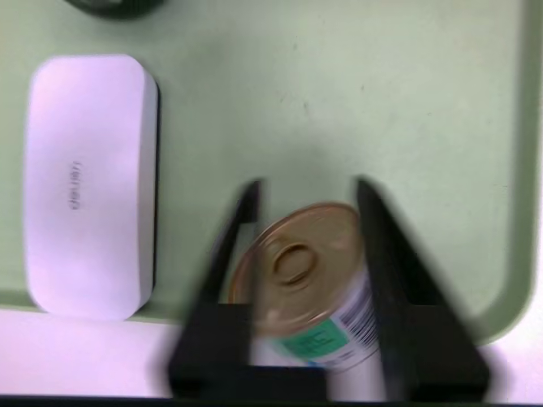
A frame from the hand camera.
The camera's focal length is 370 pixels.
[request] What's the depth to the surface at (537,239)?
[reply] approx. 0.176 meters
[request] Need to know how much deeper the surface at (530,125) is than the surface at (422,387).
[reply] approx. 0.113 meters
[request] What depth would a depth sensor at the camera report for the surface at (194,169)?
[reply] approx. 0.199 meters
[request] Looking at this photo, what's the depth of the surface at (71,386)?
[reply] approx. 0.212 meters
